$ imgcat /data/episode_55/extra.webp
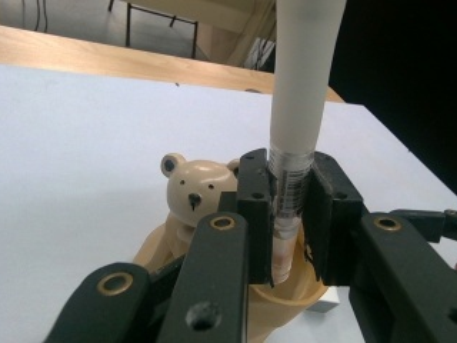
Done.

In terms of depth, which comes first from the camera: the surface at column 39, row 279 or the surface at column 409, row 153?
the surface at column 39, row 279
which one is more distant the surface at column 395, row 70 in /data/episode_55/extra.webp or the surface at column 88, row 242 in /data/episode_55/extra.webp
the surface at column 395, row 70 in /data/episode_55/extra.webp
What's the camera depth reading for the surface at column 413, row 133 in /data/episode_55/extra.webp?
41.0 inches
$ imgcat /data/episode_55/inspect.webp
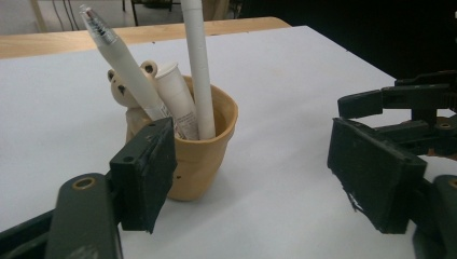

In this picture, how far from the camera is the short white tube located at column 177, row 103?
6.7 inches
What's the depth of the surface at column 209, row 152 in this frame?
6.1 inches
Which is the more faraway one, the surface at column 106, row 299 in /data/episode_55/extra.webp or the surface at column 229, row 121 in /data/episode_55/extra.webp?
the surface at column 229, row 121 in /data/episode_55/extra.webp
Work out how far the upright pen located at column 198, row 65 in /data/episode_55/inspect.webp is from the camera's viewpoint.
6.2 inches
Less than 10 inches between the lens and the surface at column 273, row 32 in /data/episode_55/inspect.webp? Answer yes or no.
no
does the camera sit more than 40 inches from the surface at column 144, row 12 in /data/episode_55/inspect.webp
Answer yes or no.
yes
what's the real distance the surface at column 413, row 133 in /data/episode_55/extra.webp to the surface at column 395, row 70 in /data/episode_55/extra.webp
9.5 inches
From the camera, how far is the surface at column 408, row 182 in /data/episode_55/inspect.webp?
2.6 inches
